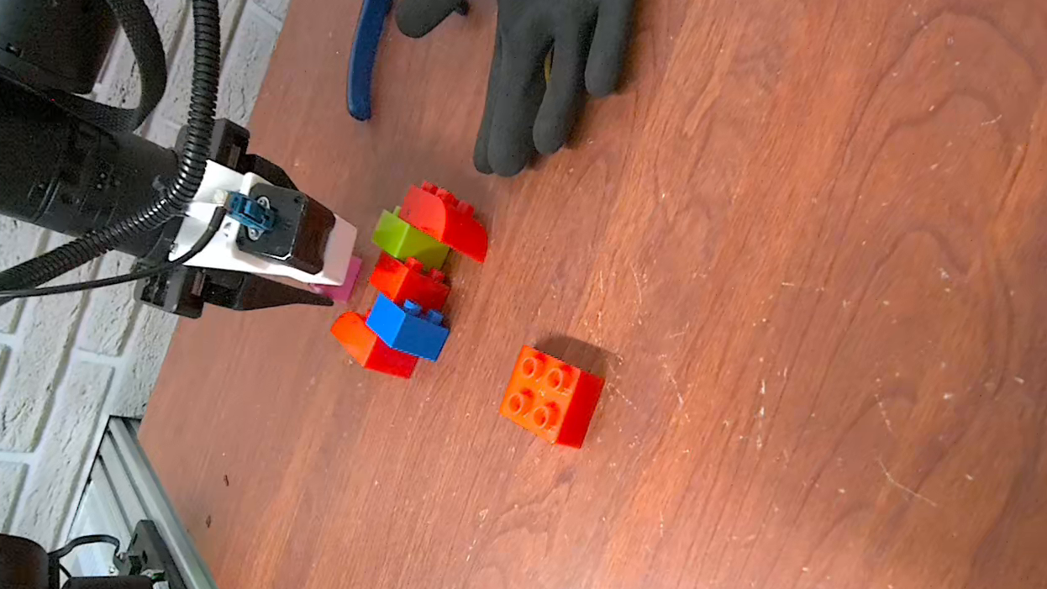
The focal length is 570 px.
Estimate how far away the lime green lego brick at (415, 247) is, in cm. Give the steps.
Actual size ~ 4.2 cm
Edges: (380, 220), (440, 267)
Size in pixels = sqrt((440 - 380)**2 + (267 - 220)**2) = 76 px
Depth = focal length * actual size / size in pixels = 570 * 4.2 / 76 = 31.5 cm
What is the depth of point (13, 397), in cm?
58.7
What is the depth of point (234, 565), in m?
0.413
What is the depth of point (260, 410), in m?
0.436
